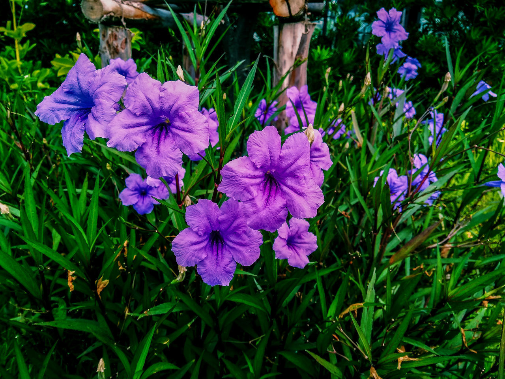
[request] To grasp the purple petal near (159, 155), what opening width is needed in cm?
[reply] approximately 2.2 cm
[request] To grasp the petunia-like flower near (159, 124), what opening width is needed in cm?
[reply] approximately 4.8 cm
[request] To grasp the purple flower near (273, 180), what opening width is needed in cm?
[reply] approximately 4.7 cm
